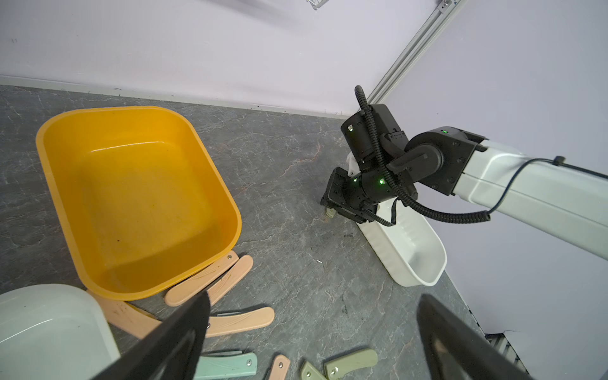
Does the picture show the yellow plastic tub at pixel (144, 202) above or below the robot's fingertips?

above

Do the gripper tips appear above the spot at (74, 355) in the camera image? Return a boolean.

true

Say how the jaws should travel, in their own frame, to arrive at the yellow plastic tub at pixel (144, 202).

0.238 meters to the left, 0.072 meters down and 0.208 meters forward

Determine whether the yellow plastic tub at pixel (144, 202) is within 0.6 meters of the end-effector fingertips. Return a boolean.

true

